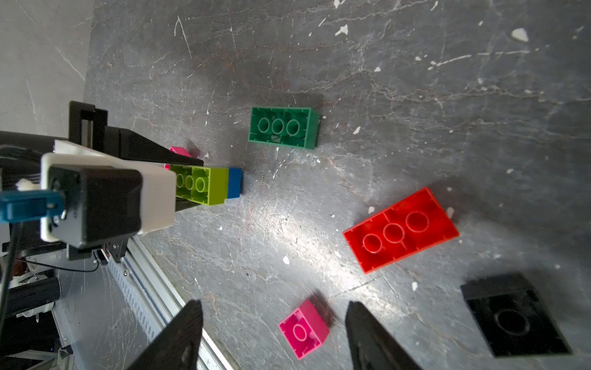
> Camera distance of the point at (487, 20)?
It's about 15.3 cm away.
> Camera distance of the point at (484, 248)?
It's about 15.9 cm away.
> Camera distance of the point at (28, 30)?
It's about 44.6 cm away.
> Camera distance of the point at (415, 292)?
It's about 18.0 cm away.
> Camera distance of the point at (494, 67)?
It's about 15.2 cm away.
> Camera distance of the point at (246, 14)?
It's about 24.5 cm away.
